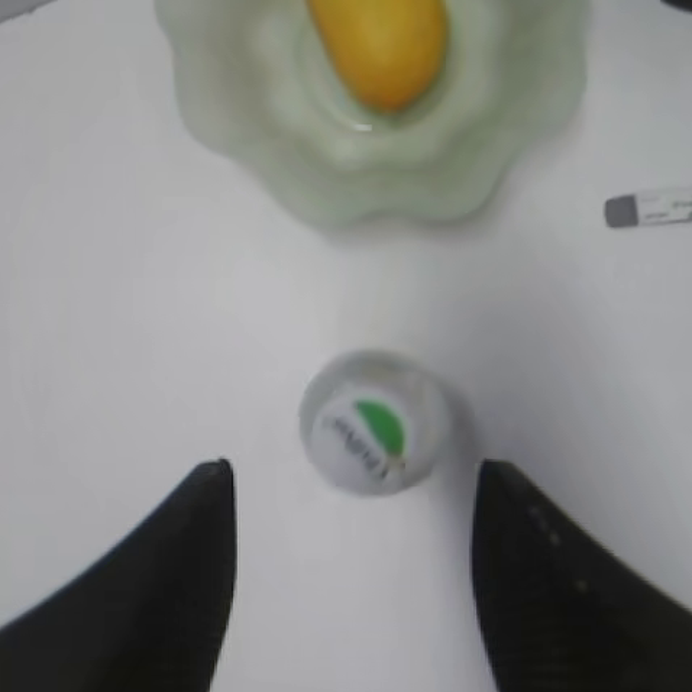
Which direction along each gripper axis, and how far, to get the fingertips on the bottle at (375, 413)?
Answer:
right 0.008 meters, down 0.024 meters, forward 0.085 meters
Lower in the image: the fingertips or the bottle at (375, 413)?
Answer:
the fingertips
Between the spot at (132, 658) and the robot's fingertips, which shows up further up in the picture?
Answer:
the robot's fingertips
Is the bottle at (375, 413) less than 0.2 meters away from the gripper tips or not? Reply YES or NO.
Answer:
YES
